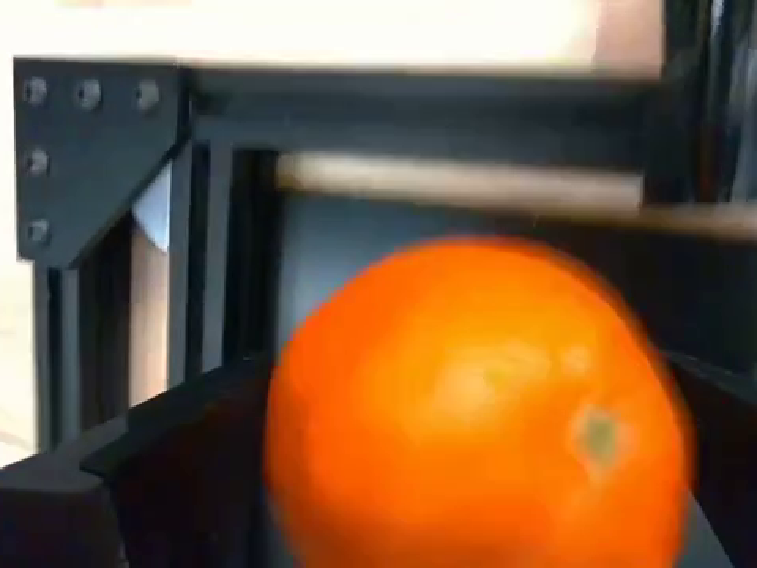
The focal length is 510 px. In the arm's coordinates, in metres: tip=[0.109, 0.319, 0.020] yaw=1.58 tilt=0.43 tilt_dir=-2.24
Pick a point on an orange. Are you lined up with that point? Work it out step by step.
Orange: at (477, 401)
Going straight down, the gripper lands at: (470, 377)
Offset right in the image ≈ 0.009 m
Offset up in the image ≈ 0.005 m, ignoring height (the point only appears below the landing spot because of the viewpoint)
Image right, in the arm's axes = (cos(yaw), sin(yaw)) = (cos(1.58), sin(1.58)) = (-0.009, 1.000)
Image up, in the arm's axes = (-sin(yaw), cos(yaw)) = (-1.000, -0.009)
Move = offset right × image right + offset up × image up = 0.009 × (-0.009, 1.000) + 0.005 × (-1.000, -0.009) = (-0.005, 0.009) m
New position = tip + move = (0.109, 0.319) + (-0.005, 0.009) = (0.104, 0.328) m
Length of the move = √((-0.005)² + 0.009²) = 0.010 m
Lined up (within 0.02 m)? 0.010 < 0.02, so yes
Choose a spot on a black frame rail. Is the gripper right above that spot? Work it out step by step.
Black frame rail: at (436, 109)
Going straight down, the gripper lands at: (470, 377)
Offset right in the image ≈ -0.008 m
Offset up in the image ≈ 0.058 m
Image right, in the arm's axes = (cos(yaw), sin(yaw)) = (cos(1.58), sin(1.58)) = (-0.009, 1.000)
Image up, in the arm's axes = (-sin(yaw), cos(yaw)) = (-1.000, -0.009)
Move = offset right × image right + offset up × image up = -0.008 × (-0.009, 1.000) + 0.058 × (-1.000, -0.009) = (-0.058, -0.009) m
New position = tip + move = (0.109, 0.319) + (-0.058, -0.009) = (0.051, 0.310) m
Length of the move = √((-0.058)² + (-0.009)²) = 0.059 m
Lined up (within 0.02 m)? 0.059 ≥ 0.02, so no
